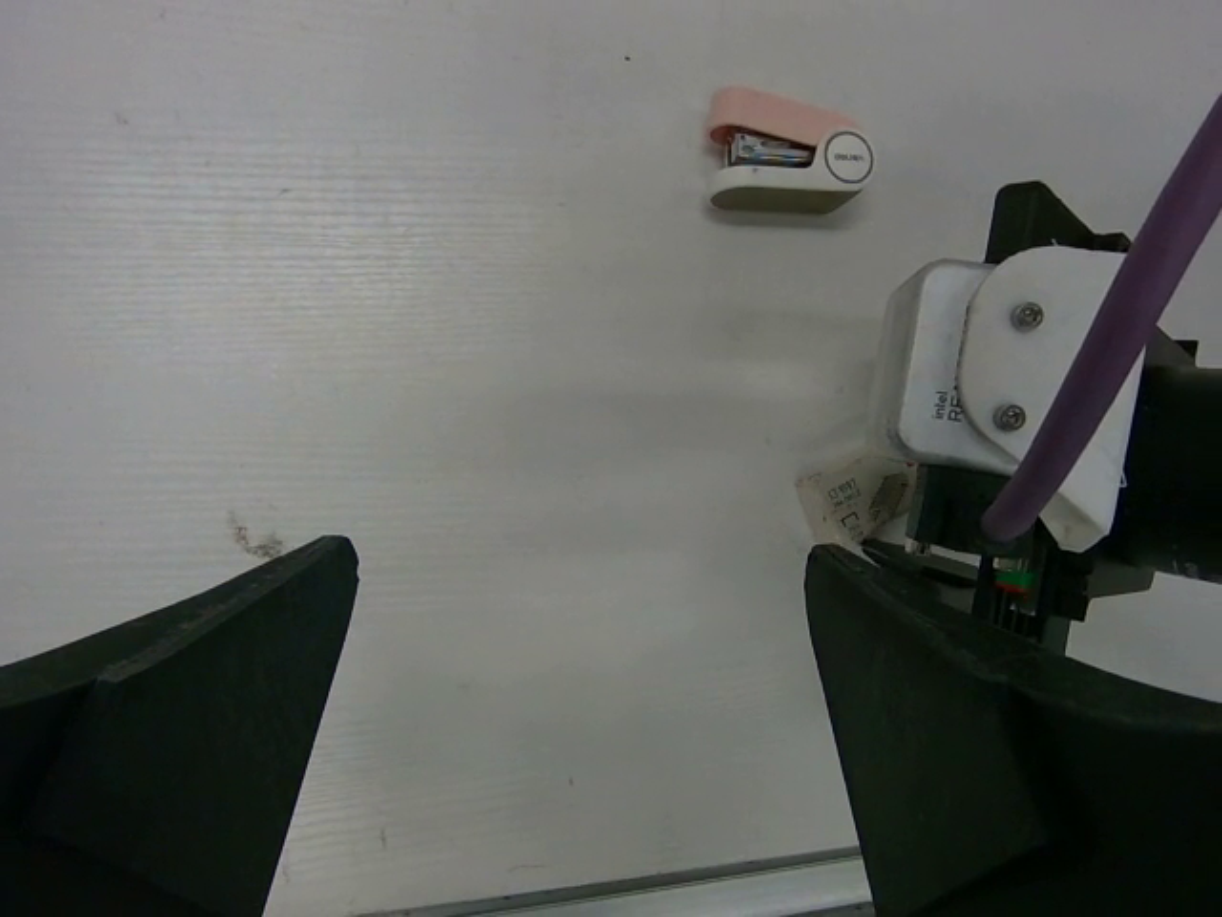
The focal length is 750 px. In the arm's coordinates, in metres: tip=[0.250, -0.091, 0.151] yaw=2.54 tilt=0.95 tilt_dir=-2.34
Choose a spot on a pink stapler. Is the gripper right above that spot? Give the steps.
Pink stapler: at (799, 157)
Where the gripper would land: (506, 531)
Error right in the picture ~ 0.109 m
Error up in the picture ~ 0.145 m
Picture right, in the arm's axes = (cos(yaw), sin(yaw)) = (cos(2.54), sin(2.54)) = (-0.824, 0.566)
Picture up, in the arm's axes = (-sin(yaw), cos(yaw)) = (-0.566, -0.824)
Move = error right * picture right + error up * picture up = 0.109 * (-0.824, 0.566) + 0.145 * (-0.566, -0.824) = (-0.172, -0.058) m
Target = tip + move = (0.250, -0.091) + (-0.172, -0.058) = (0.078, -0.149) m
Distance to move = sqrt((-0.172)**2 + (-0.058)**2) = 0.182 m
Lined up (within 0.02 m)? 0.182 >= 0.02, so no
